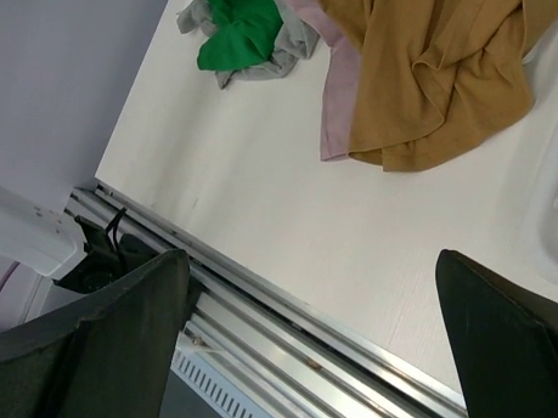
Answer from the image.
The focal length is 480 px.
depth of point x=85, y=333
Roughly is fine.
approx. 86 mm
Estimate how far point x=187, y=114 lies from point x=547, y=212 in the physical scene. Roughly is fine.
approx. 566 mm
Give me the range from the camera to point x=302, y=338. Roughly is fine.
approx. 536 mm
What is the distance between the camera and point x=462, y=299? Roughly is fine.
approx. 119 mm
